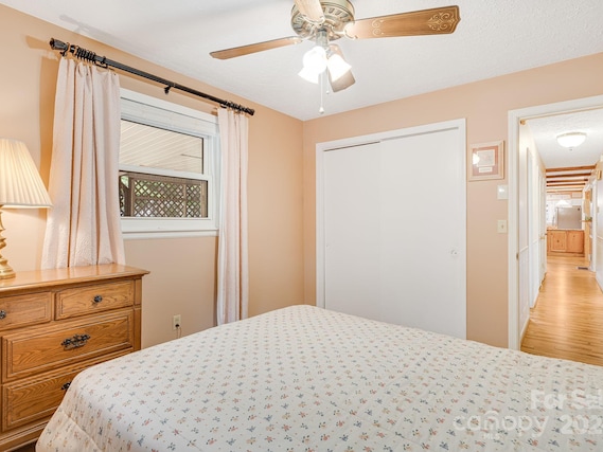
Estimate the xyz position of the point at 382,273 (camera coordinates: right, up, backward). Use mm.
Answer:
(809, -480, -3292)

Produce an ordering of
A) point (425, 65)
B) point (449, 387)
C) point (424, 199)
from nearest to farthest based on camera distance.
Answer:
point (449, 387) < point (425, 65) < point (424, 199)

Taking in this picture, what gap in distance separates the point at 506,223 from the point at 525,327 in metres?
1.58

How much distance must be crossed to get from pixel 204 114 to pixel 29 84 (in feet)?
3.78

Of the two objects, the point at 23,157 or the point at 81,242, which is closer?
the point at 23,157

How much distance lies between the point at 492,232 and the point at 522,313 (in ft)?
3.86

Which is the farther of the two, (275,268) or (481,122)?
(275,268)

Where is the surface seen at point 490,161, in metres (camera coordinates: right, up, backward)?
(1.54, 0.53, -2.67)

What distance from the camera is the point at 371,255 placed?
3398mm

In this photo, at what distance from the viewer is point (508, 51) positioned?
2220mm

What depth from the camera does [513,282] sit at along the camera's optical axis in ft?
8.46

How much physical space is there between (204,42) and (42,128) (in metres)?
1.11

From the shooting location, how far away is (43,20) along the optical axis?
1913mm

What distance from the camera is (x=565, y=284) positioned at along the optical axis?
19.1ft

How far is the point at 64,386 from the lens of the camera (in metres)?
1.60

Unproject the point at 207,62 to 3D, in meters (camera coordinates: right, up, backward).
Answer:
(-0.70, 1.21, -2.42)

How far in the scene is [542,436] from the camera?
82 centimetres

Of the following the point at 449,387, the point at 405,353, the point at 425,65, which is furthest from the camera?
the point at 425,65

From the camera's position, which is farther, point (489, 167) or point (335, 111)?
point (335, 111)

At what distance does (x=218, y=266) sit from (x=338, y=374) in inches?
73.3

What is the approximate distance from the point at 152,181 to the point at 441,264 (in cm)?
253

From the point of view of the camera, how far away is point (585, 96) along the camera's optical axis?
229 cm

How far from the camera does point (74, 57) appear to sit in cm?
199
